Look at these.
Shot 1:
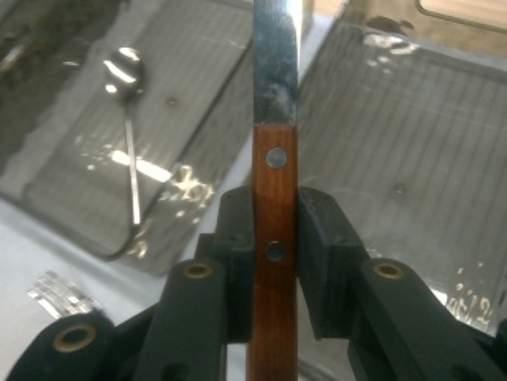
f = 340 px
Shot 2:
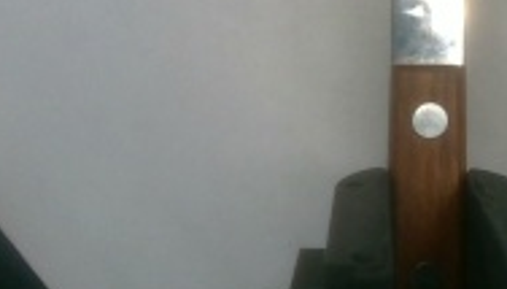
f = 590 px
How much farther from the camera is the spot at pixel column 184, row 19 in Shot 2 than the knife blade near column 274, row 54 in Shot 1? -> 4.8 cm
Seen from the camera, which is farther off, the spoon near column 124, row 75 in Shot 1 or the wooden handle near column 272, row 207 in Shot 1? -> the spoon
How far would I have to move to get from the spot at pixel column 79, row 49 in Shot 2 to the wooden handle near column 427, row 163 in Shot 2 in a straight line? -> 9.2 cm
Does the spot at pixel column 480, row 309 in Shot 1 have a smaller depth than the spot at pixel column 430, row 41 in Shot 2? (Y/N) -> N
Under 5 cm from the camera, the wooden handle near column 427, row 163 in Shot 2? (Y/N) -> N
